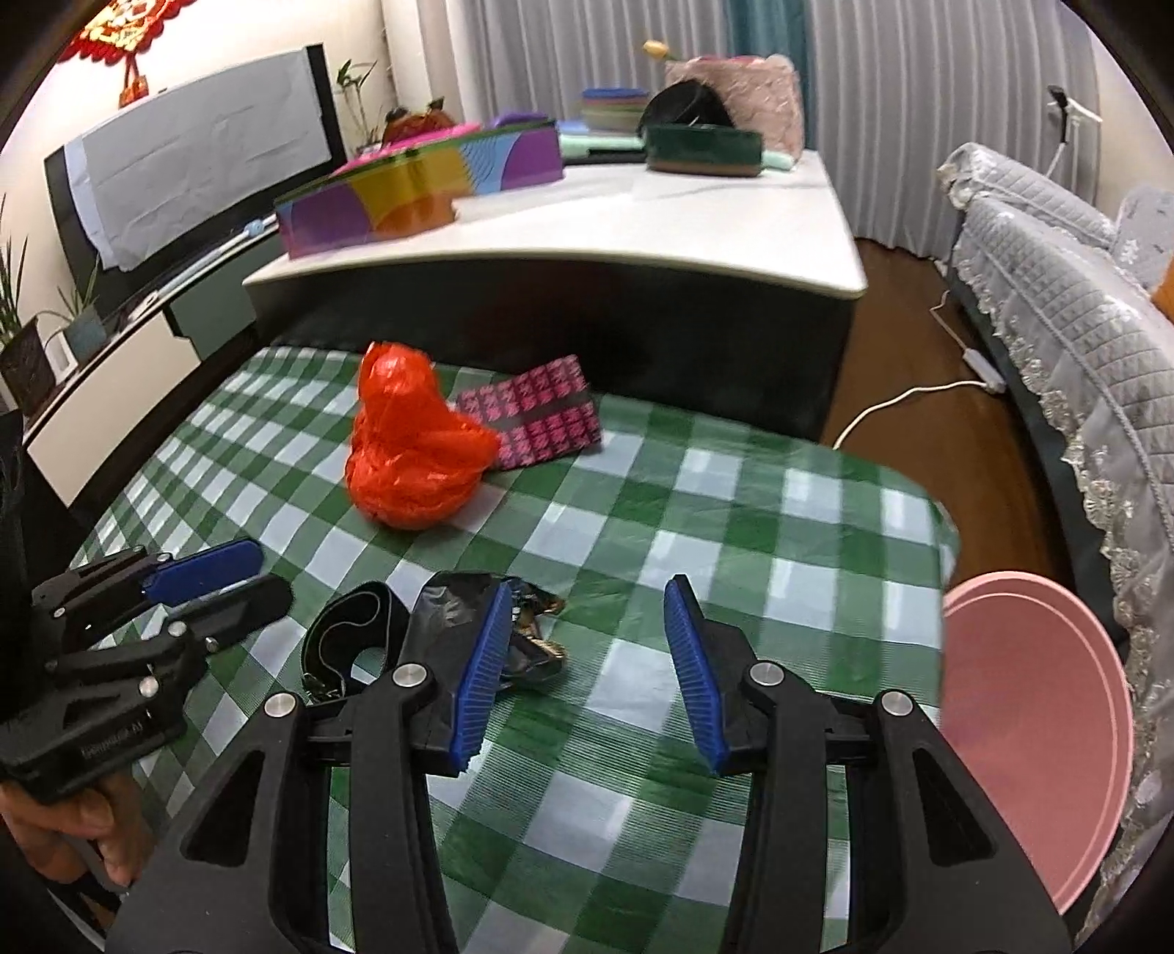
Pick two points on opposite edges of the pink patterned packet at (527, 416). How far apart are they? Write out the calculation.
Actual size: about 5.3 cm
Opposite edges: (514, 376), (544, 463)
Size in the image = sqrt((544 - 514)^2 + (463 - 376)^2) = 92 px
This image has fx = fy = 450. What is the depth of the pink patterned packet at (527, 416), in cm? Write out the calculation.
Depth = focal length * actual size / size in the image = 450 * 5.3 / 92 = 25.9 cm
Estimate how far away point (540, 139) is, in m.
0.362
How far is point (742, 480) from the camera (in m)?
0.228
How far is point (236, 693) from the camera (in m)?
0.162
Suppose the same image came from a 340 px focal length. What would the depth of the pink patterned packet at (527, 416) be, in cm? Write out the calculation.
Depth = focal length * actual size / size in the image = 340 * 5.3 / 92 = 19.6 cm
